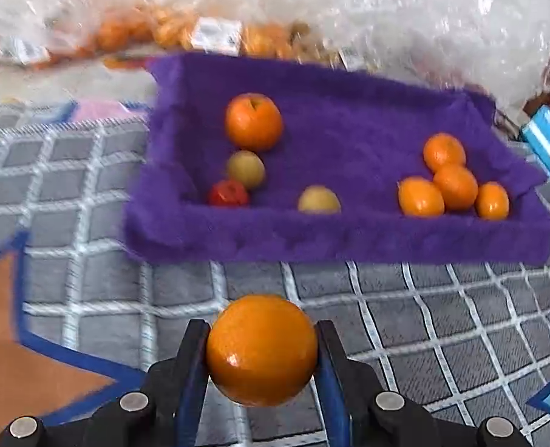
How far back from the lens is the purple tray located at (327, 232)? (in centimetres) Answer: approximately 21.0 cm
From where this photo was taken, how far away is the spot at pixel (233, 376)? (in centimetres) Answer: approximately 9.3 cm
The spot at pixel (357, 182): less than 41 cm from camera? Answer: yes
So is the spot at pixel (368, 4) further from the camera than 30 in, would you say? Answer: no
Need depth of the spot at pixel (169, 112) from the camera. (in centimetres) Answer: approximately 23.8 cm
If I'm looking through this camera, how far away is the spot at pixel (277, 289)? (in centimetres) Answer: approximately 21.0 cm
